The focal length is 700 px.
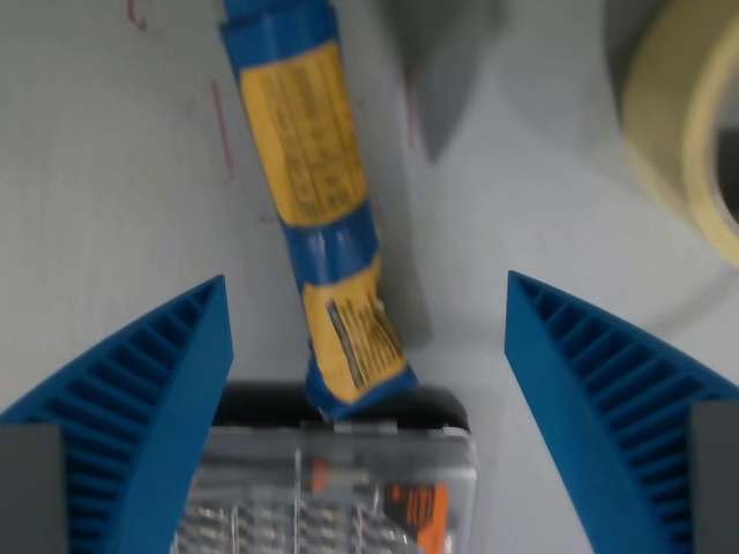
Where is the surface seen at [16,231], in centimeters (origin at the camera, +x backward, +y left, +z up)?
(-25.6, 12.9, 1.9)

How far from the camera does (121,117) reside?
0.240m

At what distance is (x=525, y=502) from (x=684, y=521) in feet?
0.763

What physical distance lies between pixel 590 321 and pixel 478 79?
137 mm

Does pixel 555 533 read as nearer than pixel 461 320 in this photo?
No

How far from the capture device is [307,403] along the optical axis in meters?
0.289

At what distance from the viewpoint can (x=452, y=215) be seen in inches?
10.12

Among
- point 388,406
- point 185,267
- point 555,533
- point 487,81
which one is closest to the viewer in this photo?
point 487,81

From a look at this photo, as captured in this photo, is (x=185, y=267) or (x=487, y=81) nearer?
(x=487, y=81)

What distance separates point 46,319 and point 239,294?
74 millimetres

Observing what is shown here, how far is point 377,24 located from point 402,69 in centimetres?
1.6

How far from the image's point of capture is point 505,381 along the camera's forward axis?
28.7 centimetres

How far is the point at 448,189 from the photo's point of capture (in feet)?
0.829

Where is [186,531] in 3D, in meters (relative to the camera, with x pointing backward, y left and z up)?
(-0.289, 0.077, -0.101)

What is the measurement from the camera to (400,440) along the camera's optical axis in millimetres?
278

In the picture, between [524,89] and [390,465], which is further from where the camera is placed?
[390,465]

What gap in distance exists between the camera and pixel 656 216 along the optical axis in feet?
0.850

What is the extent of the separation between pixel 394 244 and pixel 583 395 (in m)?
0.155

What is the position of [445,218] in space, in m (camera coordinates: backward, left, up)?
(-0.257, -0.027, 0.024)

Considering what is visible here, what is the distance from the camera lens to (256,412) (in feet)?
0.951

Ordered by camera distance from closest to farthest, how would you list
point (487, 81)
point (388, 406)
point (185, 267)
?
point (487, 81) → point (185, 267) → point (388, 406)

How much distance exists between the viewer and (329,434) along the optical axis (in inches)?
10.93
